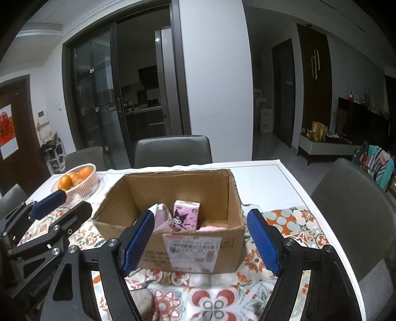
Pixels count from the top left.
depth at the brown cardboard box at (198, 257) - 7.9 inches
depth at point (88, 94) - 50.7 inches
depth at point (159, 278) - 9.4 inches
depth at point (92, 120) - 57.2 inches
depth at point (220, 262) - 8.3 inches
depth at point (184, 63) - 42.4 inches
